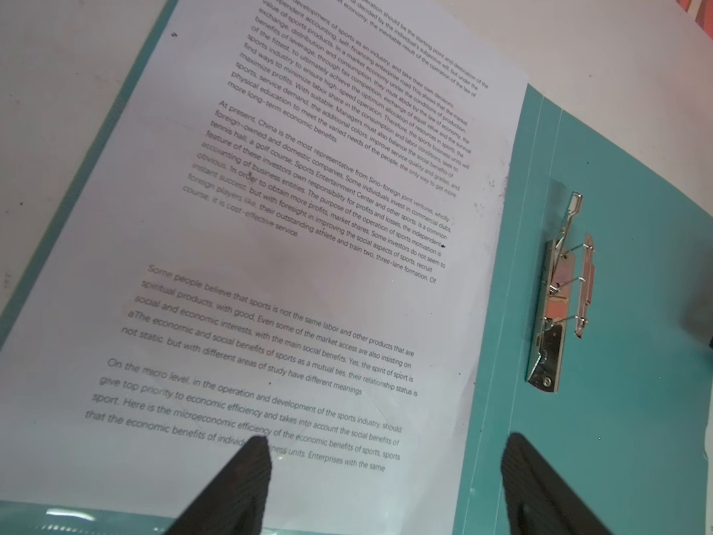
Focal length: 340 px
- Which has the lower depth value, the spot at pixel (148, 203) or the spot at pixel (647, 385)?
- The spot at pixel (148, 203) is closer to the camera.
- what is distance of the spot at pixel (3, 494) to the camera
- The camera is 0.129 meters from the spot at pixel (3, 494).
- The spot at pixel (665, 293) is how far from the camera?
- Estimated at 0.283 meters.
